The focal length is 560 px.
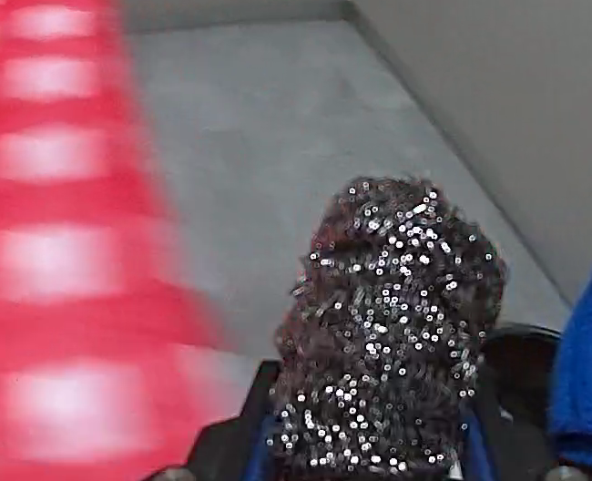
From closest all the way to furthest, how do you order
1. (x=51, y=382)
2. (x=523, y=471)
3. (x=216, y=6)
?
(x=523, y=471)
(x=51, y=382)
(x=216, y=6)

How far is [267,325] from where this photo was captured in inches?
46.27

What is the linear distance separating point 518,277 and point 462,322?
1.37 m

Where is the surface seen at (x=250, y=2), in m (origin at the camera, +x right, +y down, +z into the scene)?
(-0.176, -0.822, 1.806)

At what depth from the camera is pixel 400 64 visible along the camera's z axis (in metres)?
1.76

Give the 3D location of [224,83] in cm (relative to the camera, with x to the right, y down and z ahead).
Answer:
(-22.6, -47.8, 165.3)

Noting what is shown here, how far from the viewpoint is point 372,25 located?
1845mm

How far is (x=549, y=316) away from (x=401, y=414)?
53.59 inches

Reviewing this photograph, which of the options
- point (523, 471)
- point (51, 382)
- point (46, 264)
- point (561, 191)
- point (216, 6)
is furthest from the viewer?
point (216, 6)

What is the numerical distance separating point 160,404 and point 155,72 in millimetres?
1627

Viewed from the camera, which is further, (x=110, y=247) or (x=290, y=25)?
(x=290, y=25)

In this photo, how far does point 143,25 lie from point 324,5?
663 millimetres

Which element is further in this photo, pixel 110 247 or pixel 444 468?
pixel 110 247

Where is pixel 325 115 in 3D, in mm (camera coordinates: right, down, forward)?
(84, -374, 1633)

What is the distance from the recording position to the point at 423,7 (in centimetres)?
155.7

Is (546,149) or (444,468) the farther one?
(546,149)

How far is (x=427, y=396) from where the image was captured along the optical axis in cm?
9.5

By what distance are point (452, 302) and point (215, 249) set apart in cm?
119.4

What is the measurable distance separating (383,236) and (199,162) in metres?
1.36

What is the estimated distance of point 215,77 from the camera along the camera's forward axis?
166.6 centimetres

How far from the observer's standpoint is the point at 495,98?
1388mm

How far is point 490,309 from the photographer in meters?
0.11

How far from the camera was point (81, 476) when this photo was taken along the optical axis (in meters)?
0.14
